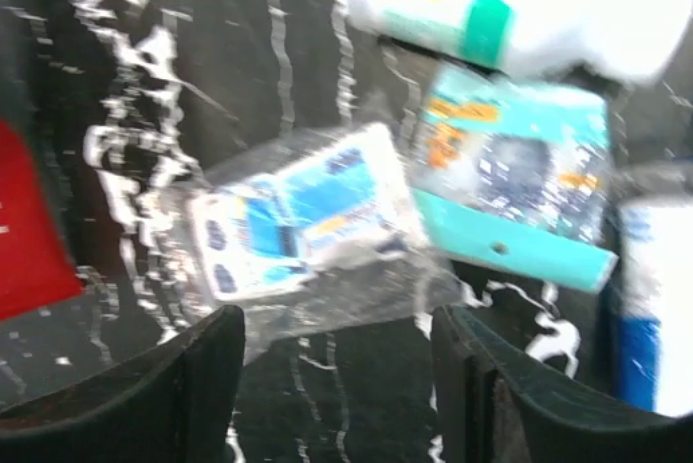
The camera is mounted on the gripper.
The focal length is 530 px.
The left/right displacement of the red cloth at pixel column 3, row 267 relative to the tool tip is 15.4 cm to the left.
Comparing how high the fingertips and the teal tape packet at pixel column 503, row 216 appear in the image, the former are lower.
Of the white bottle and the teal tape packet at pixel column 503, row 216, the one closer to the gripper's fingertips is the teal tape packet.
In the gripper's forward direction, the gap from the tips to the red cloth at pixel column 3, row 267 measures 6.6 cm.
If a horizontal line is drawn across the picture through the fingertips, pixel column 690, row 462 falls below it.
